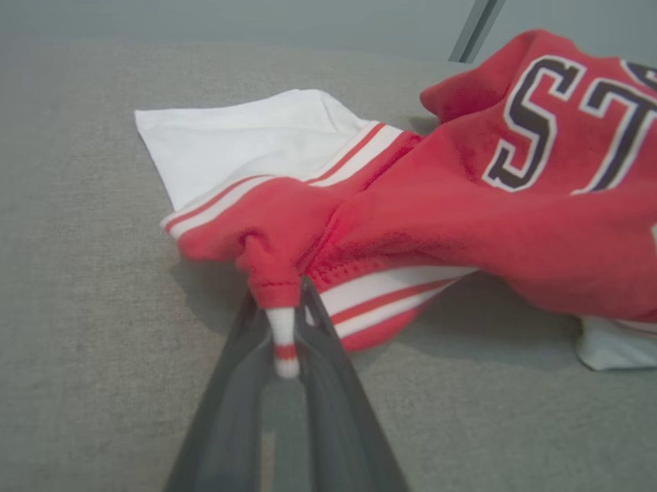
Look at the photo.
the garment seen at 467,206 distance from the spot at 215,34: 24 in
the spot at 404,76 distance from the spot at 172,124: 9 in
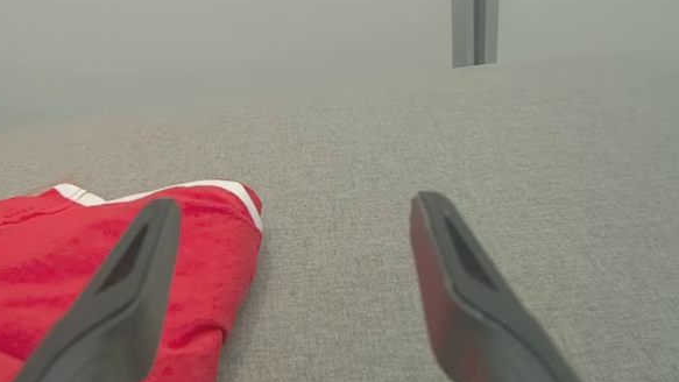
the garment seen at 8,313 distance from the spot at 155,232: 6 in
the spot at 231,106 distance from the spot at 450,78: 8 in
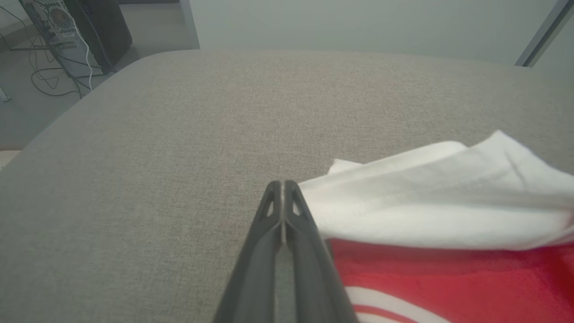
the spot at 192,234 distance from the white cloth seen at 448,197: 6 in
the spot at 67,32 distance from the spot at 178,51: 40 in
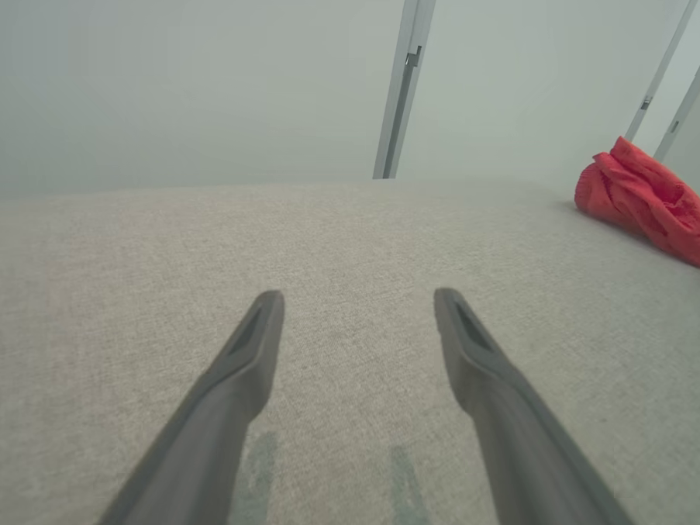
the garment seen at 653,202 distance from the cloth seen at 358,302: 13 in
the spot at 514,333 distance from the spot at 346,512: 5 in
